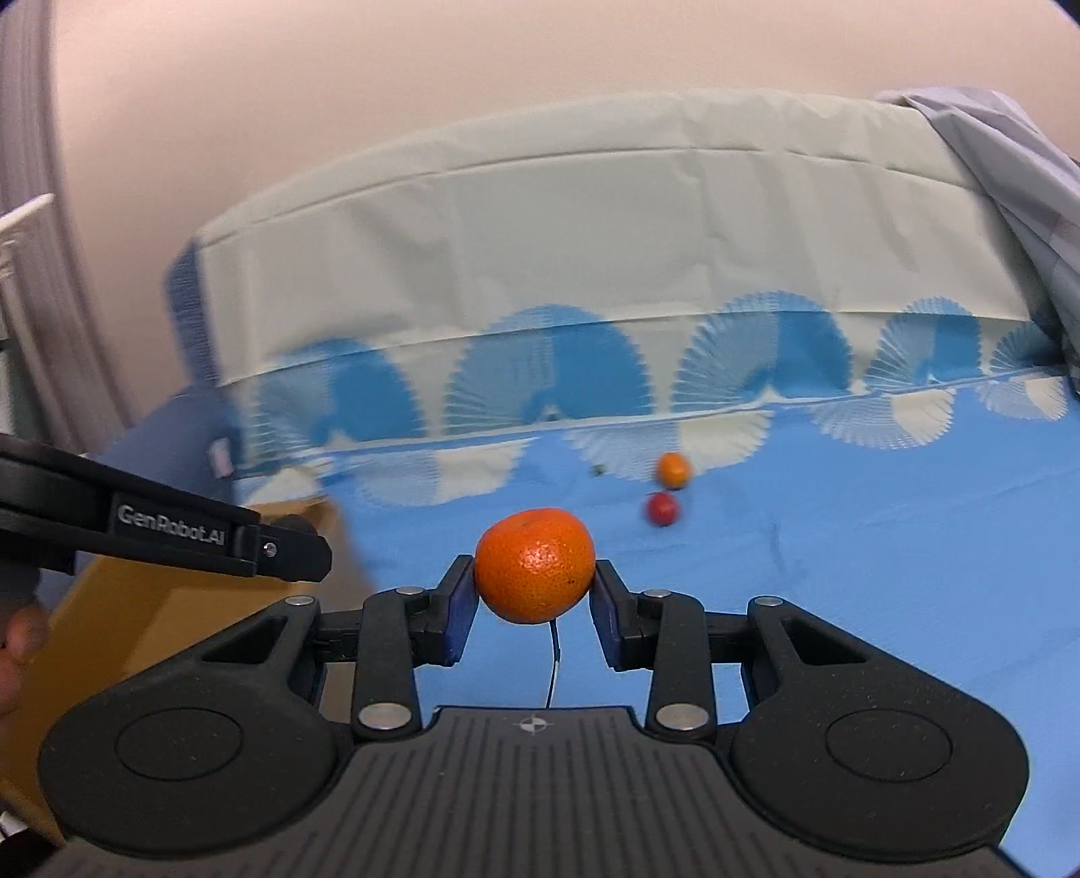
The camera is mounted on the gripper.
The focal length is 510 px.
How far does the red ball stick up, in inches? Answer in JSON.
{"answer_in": 0.6}
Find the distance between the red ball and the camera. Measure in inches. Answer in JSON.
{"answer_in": 18.7}
